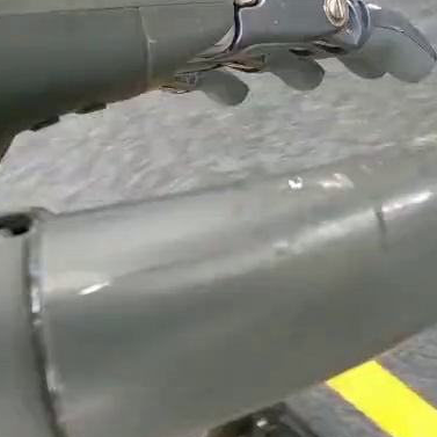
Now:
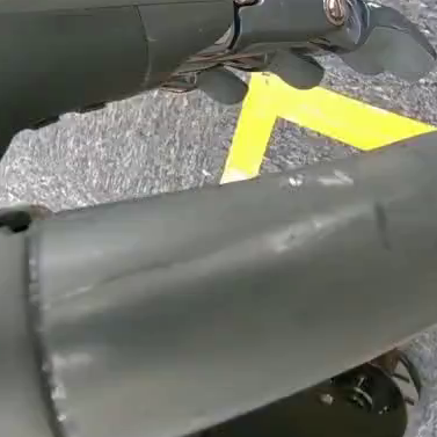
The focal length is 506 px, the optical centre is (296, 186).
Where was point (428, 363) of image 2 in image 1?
out of view
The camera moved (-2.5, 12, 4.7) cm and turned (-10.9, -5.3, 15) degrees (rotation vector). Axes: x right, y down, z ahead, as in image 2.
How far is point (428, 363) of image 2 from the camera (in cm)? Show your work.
In image 1: out of view, so can't triangulate
Depth by eye ~ 68.3 cm
